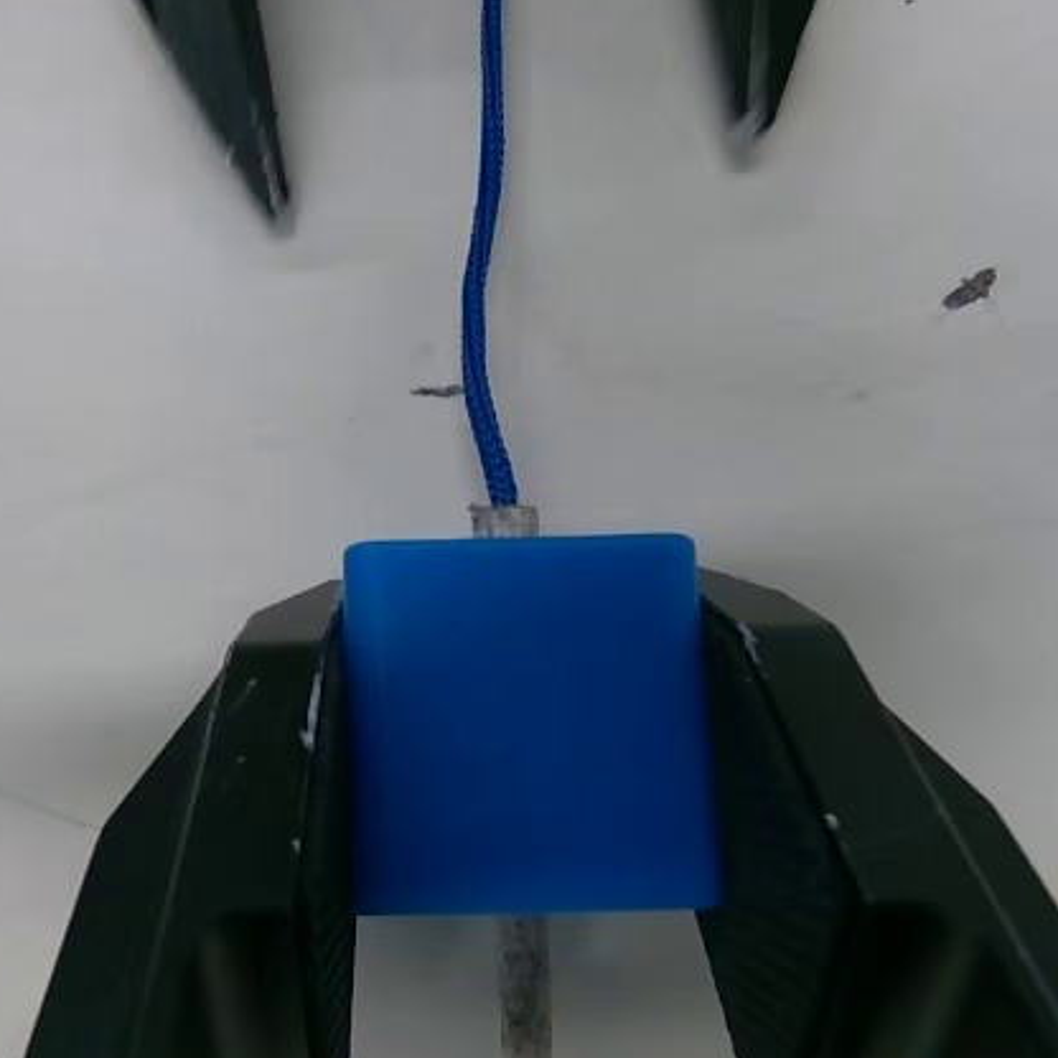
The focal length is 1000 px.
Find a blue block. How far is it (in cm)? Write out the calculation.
Pixel: (527, 723)
Endpoints: (526, 536), (537, 910)
Span in the image = sqrt((537 - 526)**2 + (910 - 536)**2) = 374 px
True span ~ 2.9 cm
Distance from the camera = focal length * true span / span in the image = 1000 * 2.9 / 374 = 7.8 cm
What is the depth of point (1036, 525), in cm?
10.8
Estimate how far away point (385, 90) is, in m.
0.116
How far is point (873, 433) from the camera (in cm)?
11.0
